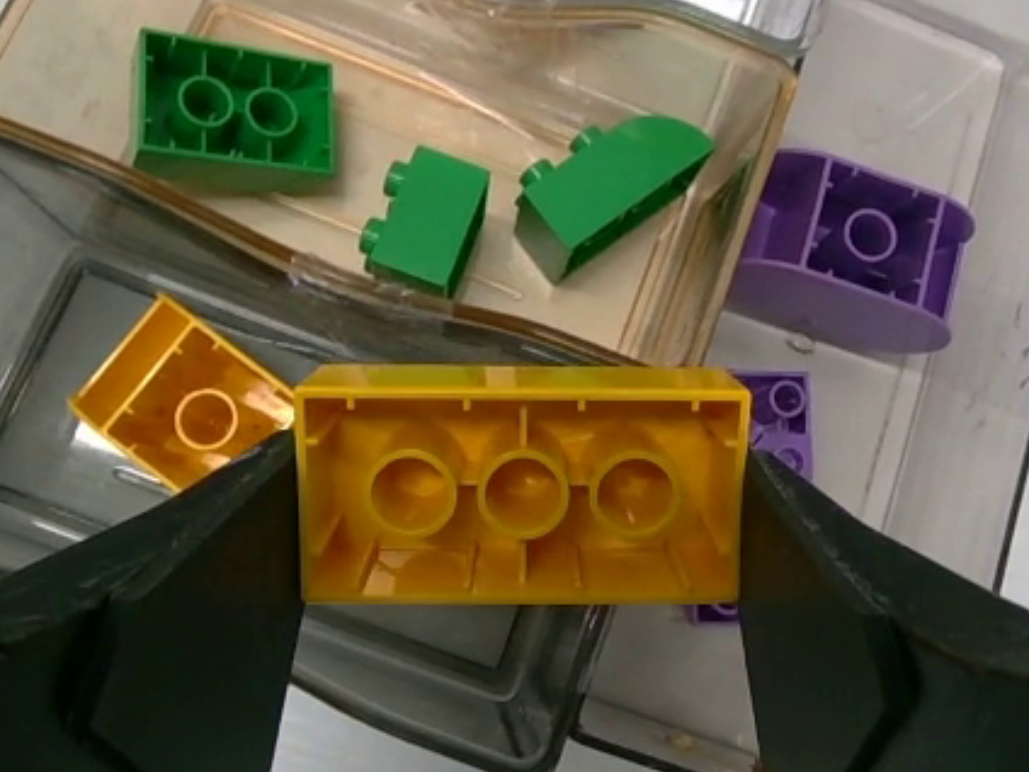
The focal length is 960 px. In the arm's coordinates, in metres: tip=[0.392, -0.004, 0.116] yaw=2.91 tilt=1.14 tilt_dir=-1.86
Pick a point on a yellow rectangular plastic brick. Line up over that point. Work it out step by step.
Yellow rectangular plastic brick: pixel (455, 484)
Where the gripper would land: (521, 467)
Offset right in the picture: about -0.011 m
Offset up in the picture: about -0.005 m
Picture right, in the arm's axes = (cos(yaw), sin(yaw)) = (cos(2.91), sin(2.91)) = (-0.973, 0.230)
Picture up, in the arm's axes = (-sin(yaw), cos(yaw)) = (-0.230, -0.973)
Move = offset right * picture right + offset up * picture up = -0.011 * (-0.973, 0.230) + (-0.005) * (-0.230, -0.973) = (0.012, 0.002) m
New position = tip + move = (0.392, -0.004) + (0.012, 0.002) = (0.404, -0.002) m
Length of the move = sqrt(0.012^2 + 0.002^2) = 0.012 m
Lined up before the move (within 0.02 m)? 0.012 < 0.02, so yes
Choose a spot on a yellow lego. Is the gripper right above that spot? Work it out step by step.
Yellow lego: pixel (180, 401)
Where the gripper would land: (521, 467)
Offset right in the picture: about -0.067 m
Offset up in the picture: about 0.020 m
Picture right, in the arm's axes = (cos(yaw), sin(yaw)) = (cos(2.91), sin(2.91)) = (-0.973, 0.230)
Picture up, in the arm's axes = (-sin(yaw), cos(yaw)) = (-0.230, -0.973)
Move = offset right * picture right + offset up * picture up = -0.067 * (-0.973, 0.230) + 0.020 * (-0.230, -0.973) = (0.061, -0.035) m
New position = tip + move = (0.392, -0.004) + (0.061, -0.035) = (0.453, -0.039) m
Length of the move = sqrt(0.061^2 + (-0.035)^2) = 0.070 m
Lined up (within 0.02 m)? 0.070 >= 0.02, so no
